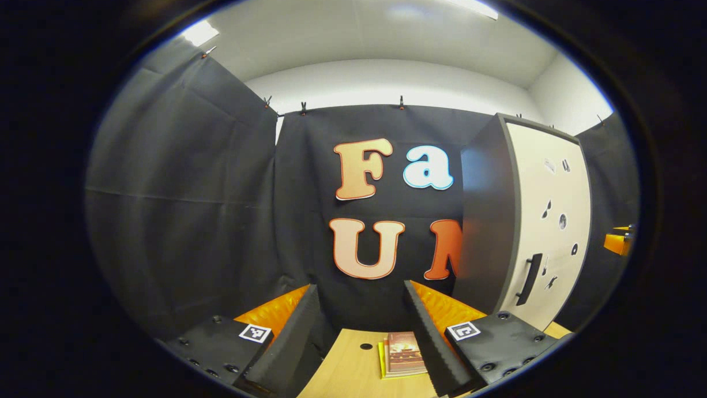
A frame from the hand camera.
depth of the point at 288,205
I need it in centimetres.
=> 82.7
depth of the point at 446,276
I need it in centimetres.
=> 65.0
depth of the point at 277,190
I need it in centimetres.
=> 82.9
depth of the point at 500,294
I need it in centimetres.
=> 25.5
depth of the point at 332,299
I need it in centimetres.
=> 75.6
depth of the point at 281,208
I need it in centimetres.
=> 81.5
